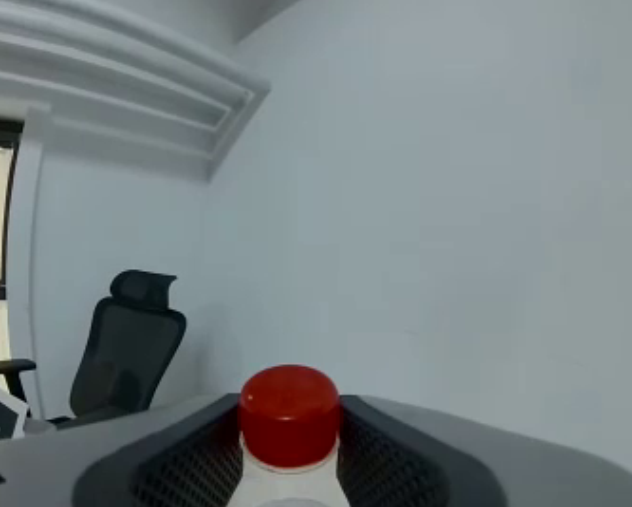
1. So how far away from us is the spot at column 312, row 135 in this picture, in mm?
~1117 mm
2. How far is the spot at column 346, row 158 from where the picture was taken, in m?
~1.009 m
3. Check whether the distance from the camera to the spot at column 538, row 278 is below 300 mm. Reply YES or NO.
NO
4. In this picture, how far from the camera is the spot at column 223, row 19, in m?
~1.465 m
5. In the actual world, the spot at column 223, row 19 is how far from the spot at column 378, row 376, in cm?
~212.5 cm
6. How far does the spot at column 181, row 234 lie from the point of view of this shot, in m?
~1.552 m
